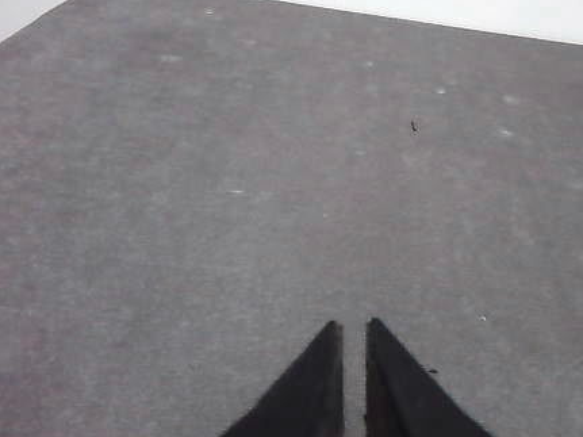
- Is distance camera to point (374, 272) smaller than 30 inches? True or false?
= True
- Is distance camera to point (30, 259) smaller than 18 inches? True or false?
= True
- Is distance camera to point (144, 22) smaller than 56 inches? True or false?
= True
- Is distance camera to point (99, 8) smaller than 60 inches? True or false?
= True
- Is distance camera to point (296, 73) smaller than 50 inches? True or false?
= True
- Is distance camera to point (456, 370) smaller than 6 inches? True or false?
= False
